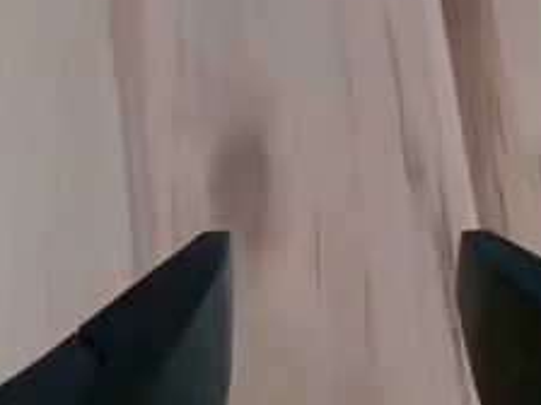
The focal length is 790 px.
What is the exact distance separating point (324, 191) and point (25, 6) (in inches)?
4.02

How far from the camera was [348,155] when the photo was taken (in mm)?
221

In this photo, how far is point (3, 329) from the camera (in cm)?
20.5

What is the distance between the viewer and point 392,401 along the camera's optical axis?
207mm

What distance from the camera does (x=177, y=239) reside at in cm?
21.2

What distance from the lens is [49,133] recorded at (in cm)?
21.6

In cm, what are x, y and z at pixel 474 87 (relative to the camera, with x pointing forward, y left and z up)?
(22.7, -6.0, 3.4)

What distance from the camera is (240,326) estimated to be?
0.684 feet

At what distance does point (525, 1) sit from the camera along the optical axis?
0.770 feet

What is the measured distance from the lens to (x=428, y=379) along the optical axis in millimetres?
209

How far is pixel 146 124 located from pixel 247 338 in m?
0.065

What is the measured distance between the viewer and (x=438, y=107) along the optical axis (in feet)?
0.740

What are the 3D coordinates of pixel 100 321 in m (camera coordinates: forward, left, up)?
(0.079, 0.017, -0.012)

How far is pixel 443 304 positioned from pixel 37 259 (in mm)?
108

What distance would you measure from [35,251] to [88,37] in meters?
0.063

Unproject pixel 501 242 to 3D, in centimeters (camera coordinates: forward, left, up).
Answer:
(10.0, -2.9, -0.5)
